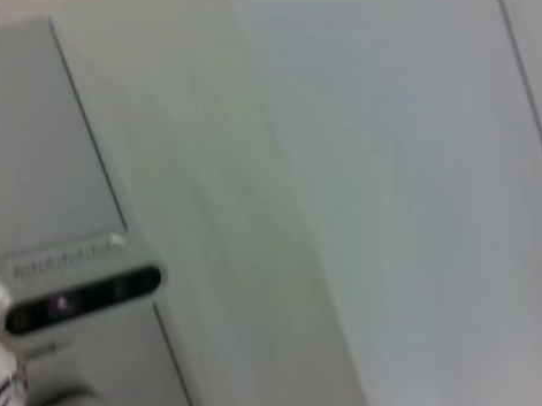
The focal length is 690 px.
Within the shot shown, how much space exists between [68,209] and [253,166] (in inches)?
35.65

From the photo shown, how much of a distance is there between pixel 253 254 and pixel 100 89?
717 millimetres

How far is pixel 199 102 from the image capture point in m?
1.26

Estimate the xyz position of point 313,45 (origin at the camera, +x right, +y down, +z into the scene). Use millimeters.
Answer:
(43, -158, 712)

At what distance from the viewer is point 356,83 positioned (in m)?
0.67

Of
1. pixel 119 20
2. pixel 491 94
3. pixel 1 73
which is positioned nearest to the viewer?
pixel 491 94

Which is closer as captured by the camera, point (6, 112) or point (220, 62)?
point (220, 62)

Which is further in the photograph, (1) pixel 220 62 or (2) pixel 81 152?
(2) pixel 81 152

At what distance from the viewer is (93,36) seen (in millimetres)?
1641

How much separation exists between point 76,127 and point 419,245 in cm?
139.4

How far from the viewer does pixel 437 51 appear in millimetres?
566

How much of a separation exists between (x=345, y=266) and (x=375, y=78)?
0.24 meters

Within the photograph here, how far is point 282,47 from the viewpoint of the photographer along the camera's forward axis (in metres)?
0.76

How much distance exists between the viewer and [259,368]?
54.86 inches

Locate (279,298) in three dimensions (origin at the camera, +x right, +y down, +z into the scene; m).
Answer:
(0.014, 0.167, 1.206)

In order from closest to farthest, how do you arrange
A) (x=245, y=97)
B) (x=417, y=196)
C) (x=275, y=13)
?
(x=417, y=196) < (x=275, y=13) < (x=245, y=97)

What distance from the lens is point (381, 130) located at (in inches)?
25.92

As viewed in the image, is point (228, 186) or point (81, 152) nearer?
point (228, 186)

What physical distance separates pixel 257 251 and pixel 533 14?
0.80m

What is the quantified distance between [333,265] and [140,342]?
128.3 cm

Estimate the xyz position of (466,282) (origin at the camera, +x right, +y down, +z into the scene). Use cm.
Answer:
(17.3, 7.0, 61.9)

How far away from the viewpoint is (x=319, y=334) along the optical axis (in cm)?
110.7

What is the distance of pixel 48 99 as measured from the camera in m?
1.85
